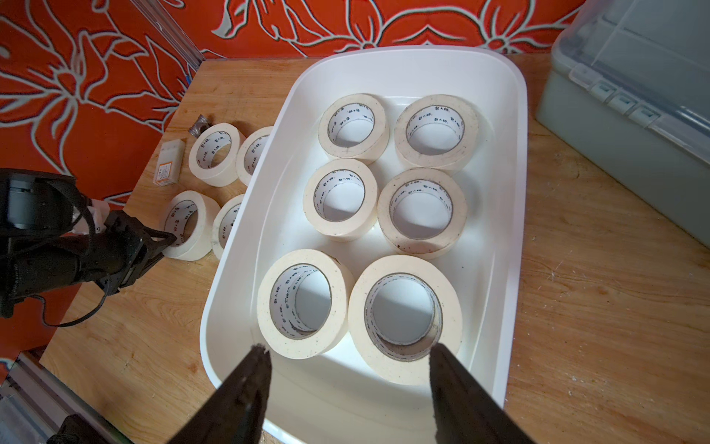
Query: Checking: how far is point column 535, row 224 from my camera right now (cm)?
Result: about 32.4 cm
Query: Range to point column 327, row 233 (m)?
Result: about 0.359 m
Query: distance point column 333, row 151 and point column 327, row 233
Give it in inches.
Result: about 5.1 in
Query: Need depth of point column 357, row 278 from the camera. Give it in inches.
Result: about 14.2 in
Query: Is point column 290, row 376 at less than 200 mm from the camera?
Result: no
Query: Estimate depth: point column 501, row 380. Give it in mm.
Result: about 208 mm
